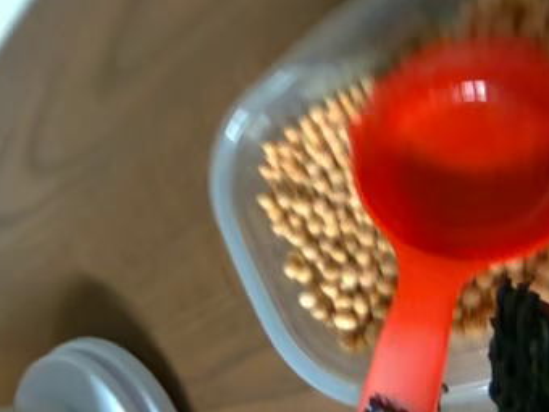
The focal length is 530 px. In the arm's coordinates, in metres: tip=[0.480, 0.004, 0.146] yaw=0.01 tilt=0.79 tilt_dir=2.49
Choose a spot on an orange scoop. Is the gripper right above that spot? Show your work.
Orange scoop: pixel (480, 167)
Spot straight below the gripper: (451, 261)
Gap right in the picture ≈ 0.025 m
Gap up in the picture ≈ 0.037 m
Picture right, in the arm's axes = (cos(yaw), sin(yaw)) = (cos(0.01), sin(0.01)) = (1.000, 0.010)
Picture up, in the arm's axes = (-sin(yaw), cos(yaw)) = (-0.010, 1.000)
Move = gap right * picture right + gap up * picture up = 0.025 * (1.000, 0.010) + 0.037 * (-0.010, 1.000) = (0.025, 0.037) m
Goal = tip + move = (0.480, 0.004) + (0.025, 0.037) = (0.505, 0.041) m
Length of the move = sqrt(0.025^2 + 0.037^2) = 0.045 m
Lined up (within 0.02 m)? 0.045 >= 0.02, so no
